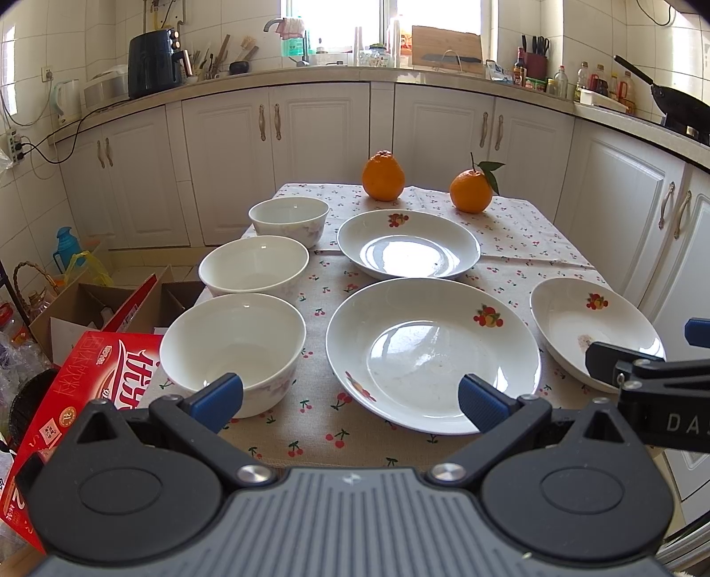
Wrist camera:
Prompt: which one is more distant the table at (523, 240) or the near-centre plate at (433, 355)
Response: The table.

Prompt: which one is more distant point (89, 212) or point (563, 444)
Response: Point (89, 212).

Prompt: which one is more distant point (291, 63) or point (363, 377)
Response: Point (291, 63).

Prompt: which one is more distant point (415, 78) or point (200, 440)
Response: Point (415, 78).

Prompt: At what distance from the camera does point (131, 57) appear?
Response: ~87.9 cm.

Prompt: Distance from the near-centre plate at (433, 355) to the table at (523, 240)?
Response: ~34.5 cm.

